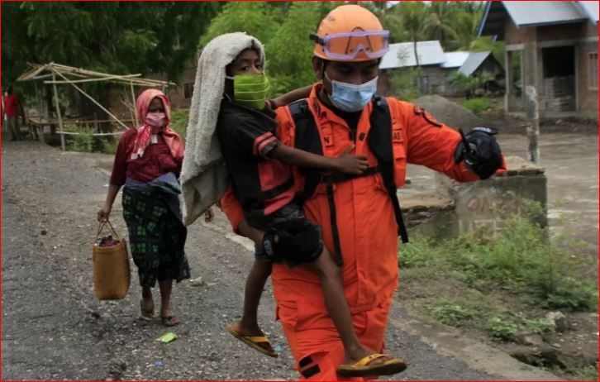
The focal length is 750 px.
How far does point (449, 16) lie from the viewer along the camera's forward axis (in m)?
58.1

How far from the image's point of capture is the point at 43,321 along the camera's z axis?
17.9 feet

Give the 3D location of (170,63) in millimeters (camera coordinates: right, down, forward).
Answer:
(-4069, -4017, 23484)

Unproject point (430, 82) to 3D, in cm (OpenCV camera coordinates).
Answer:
(844, -701, 4812)

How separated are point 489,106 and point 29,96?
19.9m

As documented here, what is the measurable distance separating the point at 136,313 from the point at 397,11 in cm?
5047

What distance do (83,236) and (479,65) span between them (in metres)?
37.5

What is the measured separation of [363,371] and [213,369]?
2.38 m

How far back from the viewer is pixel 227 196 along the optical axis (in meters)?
2.79

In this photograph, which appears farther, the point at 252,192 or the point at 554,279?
the point at 554,279

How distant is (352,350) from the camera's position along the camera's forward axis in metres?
2.50

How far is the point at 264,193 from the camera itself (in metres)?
2.55

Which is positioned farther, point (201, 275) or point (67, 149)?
point (67, 149)

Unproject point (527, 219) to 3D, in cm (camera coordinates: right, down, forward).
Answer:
(251, 31, 823)

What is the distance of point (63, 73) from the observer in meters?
19.2

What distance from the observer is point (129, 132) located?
528 centimetres

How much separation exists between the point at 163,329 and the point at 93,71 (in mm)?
15900

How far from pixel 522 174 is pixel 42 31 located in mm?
15073

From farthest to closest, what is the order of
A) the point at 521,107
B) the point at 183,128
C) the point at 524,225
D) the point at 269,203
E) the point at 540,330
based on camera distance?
the point at 521,107 → the point at 183,128 → the point at 524,225 → the point at 540,330 → the point at 269,203

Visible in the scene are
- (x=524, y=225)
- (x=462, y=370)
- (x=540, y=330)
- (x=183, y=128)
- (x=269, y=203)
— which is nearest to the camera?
(x=269, y=203)

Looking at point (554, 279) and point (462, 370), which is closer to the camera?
point (462, 370)

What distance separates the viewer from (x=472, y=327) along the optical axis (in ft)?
18.9

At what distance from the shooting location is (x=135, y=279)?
6781 mm
